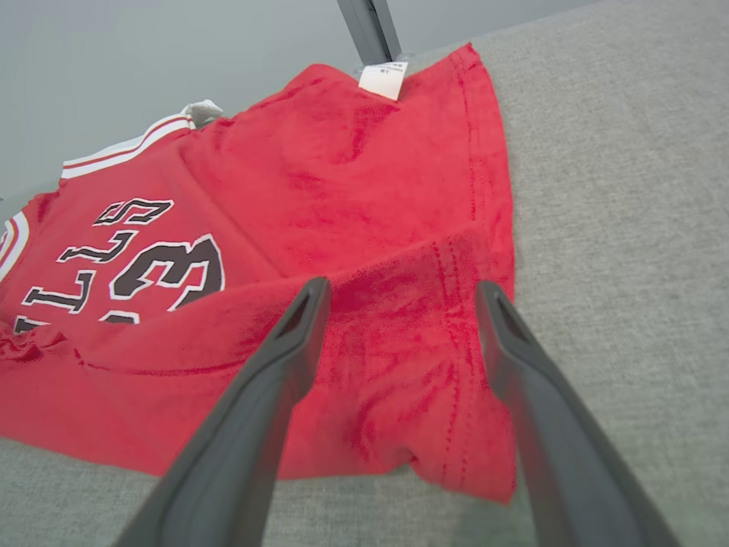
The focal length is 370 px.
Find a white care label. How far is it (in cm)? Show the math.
Location: (383, 77)
Endpoints: (363, 70), (402, 82)
Span in the image = √((402 - 363)² + (82 - 70)²) = 41 px
Actual span ≈ 2.4 cm
Distance from the camera = focal length · actual span / span in the image = 370 · 2.4 / 41 = 21.7 cm
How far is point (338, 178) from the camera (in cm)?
19.1
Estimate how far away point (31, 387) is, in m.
0.177
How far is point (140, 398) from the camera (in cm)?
15.2
